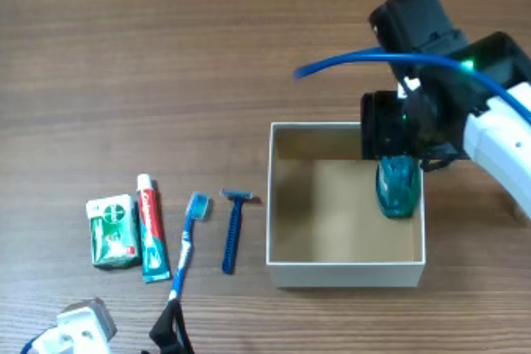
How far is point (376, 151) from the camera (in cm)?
70.6
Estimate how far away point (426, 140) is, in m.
0.658
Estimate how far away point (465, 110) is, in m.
0.521
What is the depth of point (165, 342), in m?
0.714
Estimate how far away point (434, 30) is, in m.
0.587
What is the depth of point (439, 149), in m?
0.714
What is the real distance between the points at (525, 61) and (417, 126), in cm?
13.5
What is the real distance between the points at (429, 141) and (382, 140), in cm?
6.2
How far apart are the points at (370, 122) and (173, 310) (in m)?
0.285
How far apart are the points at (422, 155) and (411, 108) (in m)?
0.080
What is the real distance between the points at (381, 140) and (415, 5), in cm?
15.4
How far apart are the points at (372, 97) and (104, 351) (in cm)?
37.1
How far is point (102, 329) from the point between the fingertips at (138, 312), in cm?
4.7
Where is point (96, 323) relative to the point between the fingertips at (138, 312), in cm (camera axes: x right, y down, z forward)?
-4.6, 1.2, -0.2
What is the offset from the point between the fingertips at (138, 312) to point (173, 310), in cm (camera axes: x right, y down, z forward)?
4.7, -0.5, -3.8
